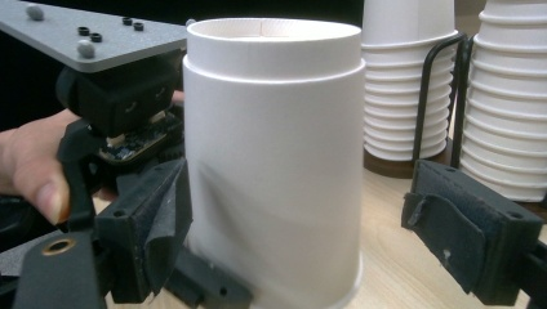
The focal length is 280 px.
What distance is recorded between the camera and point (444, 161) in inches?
10.96

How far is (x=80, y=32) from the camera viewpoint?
0.113 metres

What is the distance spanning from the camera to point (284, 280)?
0.350 feet

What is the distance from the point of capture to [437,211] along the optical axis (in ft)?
0.264

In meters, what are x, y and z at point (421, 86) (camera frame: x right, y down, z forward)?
(0.129, -0.059, 0.243)

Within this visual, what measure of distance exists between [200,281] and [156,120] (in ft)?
0.294

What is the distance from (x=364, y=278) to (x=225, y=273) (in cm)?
12.9

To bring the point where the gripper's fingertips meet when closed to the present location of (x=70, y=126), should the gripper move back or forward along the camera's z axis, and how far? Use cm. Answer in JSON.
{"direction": "forward", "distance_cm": 3.5}

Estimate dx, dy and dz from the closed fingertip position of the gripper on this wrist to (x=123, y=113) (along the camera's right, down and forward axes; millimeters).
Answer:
(-76, -25, 12)

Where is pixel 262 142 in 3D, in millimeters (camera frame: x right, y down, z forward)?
(-3, -4, 88)

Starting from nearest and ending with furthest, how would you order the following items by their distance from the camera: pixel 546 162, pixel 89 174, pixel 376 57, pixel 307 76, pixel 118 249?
pixel 118 249 < pixel 307 76 < pixel 89 174 < pixel 546 162 < pixel 376 57

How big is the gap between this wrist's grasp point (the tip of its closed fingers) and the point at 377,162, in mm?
213

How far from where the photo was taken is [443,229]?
0.257 feet

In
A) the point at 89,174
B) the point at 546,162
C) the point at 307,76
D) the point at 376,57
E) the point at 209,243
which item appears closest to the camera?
the point at 307,76

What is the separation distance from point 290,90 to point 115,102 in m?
0.079

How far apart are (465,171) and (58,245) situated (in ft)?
0.927

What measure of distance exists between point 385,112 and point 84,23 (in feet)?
0.805

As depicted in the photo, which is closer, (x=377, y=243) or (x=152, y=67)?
(x=152, y=67)

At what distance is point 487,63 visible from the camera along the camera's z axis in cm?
20.0

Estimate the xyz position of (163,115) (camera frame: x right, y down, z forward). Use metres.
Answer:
(-0.061, -0.022, 0.157)

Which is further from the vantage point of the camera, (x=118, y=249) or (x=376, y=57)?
(x=376, y=57)

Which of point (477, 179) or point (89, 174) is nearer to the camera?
point (89, 174)

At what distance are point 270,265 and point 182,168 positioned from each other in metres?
0.050

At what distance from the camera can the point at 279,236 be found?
3.93 inches

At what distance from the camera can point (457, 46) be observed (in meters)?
0.235

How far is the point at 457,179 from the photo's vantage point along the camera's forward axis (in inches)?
3.08

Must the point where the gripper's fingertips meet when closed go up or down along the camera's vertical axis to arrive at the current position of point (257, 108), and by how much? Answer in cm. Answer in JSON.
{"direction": "up", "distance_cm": 2.0}
